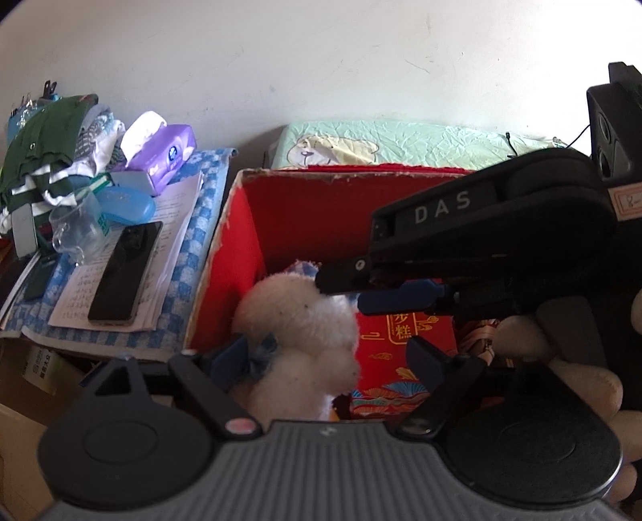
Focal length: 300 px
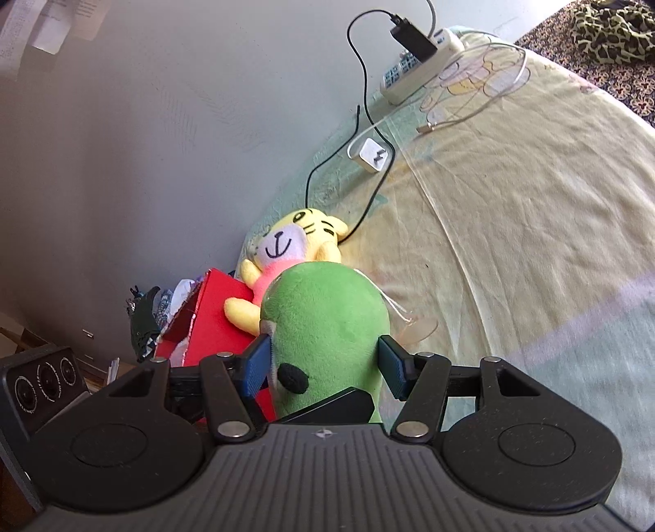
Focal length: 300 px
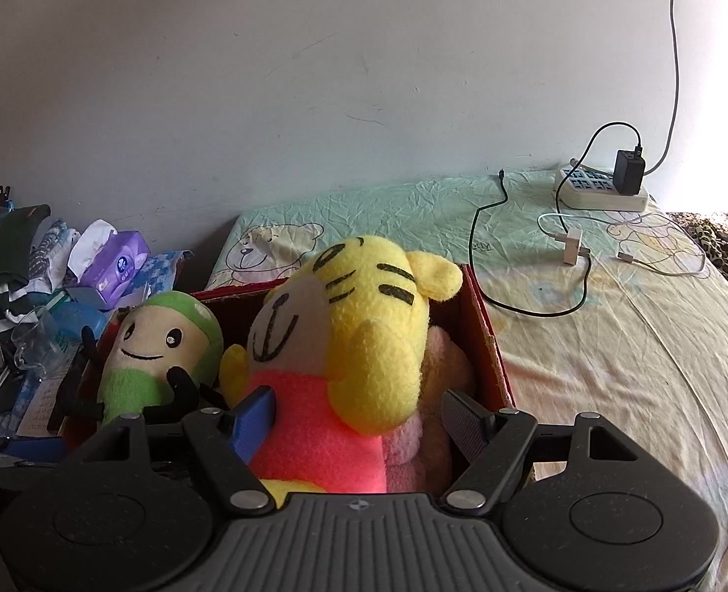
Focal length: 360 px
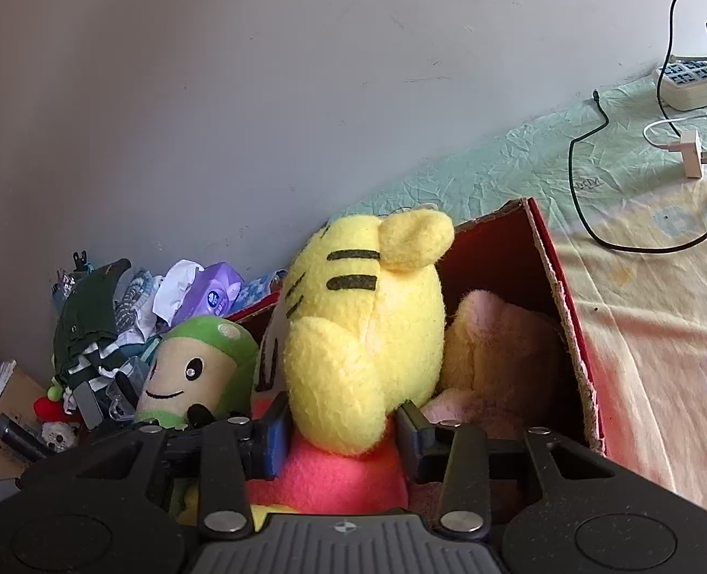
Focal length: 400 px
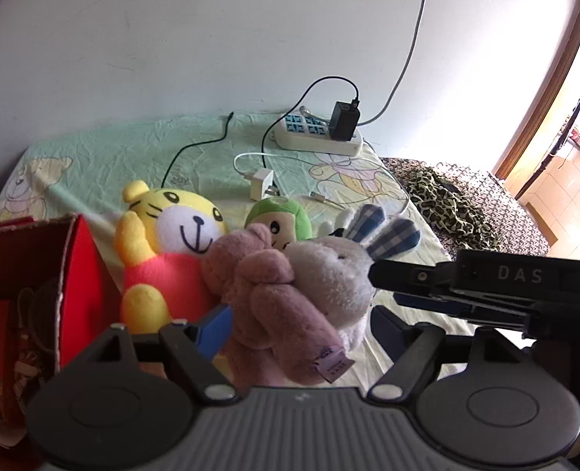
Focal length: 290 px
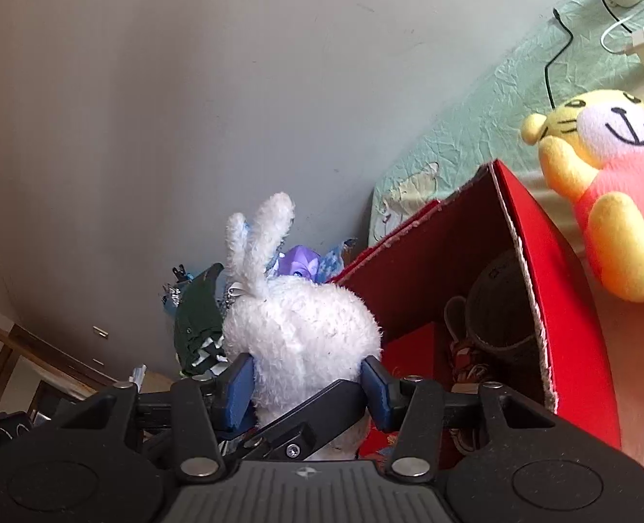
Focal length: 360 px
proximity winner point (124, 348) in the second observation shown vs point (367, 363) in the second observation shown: point (367, 363) in the second observation shown
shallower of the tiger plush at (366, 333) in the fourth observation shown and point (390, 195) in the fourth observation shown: the tiger plush at (366, 333) in the fourth observation shown
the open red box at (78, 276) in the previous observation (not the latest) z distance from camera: 6in
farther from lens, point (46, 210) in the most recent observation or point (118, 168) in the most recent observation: point (46, 210) in the most recent observation
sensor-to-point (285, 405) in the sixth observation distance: 5in
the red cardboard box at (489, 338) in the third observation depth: 8in
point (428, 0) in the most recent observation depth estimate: 17in
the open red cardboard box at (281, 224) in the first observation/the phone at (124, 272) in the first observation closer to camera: the open red cardboard box
